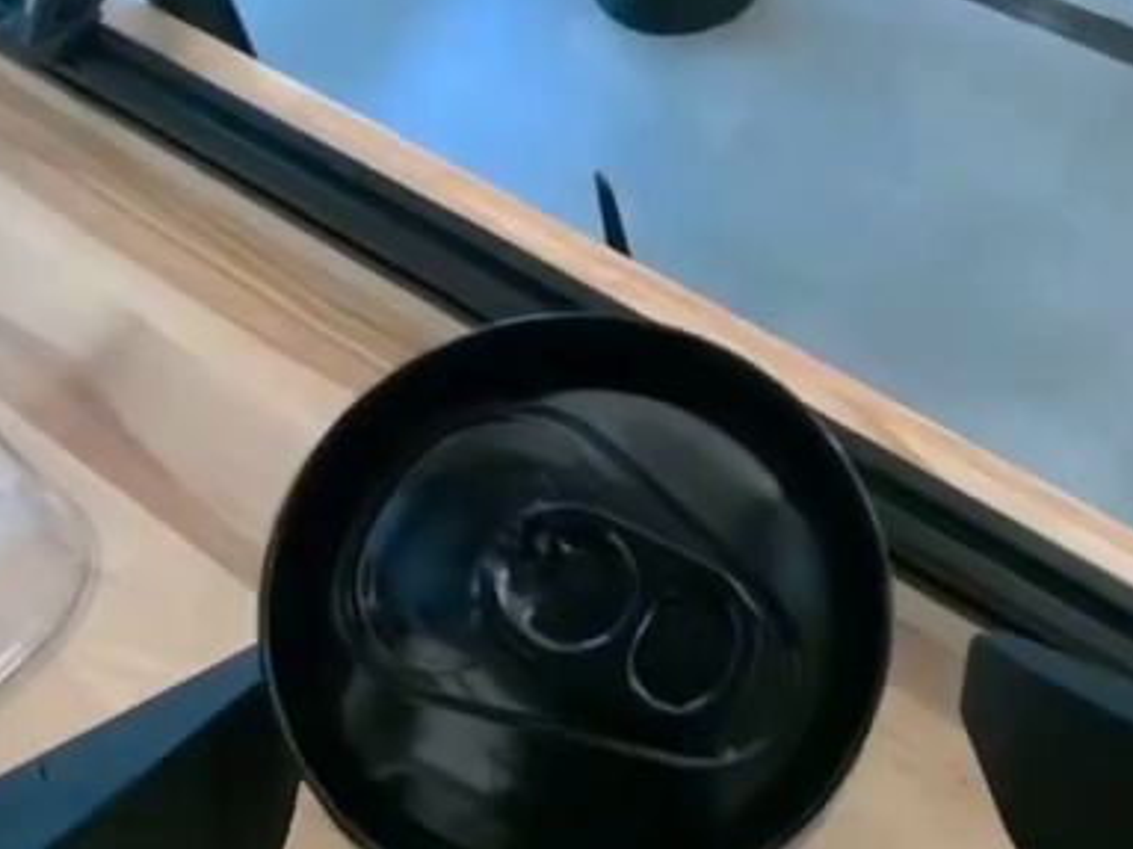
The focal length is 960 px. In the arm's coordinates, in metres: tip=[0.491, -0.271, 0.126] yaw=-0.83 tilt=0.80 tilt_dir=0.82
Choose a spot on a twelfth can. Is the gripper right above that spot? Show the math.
Twelfth can: pixel (578, 610)
Going straight down, the gripper lands at: (650, 671)
Gap right in the picture ~ -0.006 m
Gap up in the picture ~ -0.002 m
Picture right, in the arm's axes = (cos(yaw), sin(yaw)) = (cos(-0.83), sin(-0.83)) = (0.675, -0.738)
Picture up, in the arm's axes = (-sin(yaw), cos(yaw)) = (0.738, 0.675)
Move = gap right * picture right + gap up * picture up = -0.006 * (0.675, -0.738) + (-0.002) * (0.738, 0.675) = (-0.006, 0.003) m
New position = tip + move = (0.491, -0.271) + (-0.006, 0.003) = (0.485, -0.268) m
Length of the move = sqrt((-0.006)**2 + 0.003**2) = 0.007 m
Lined up (within 0.02 m)? 0.007 < 0.02, so yes
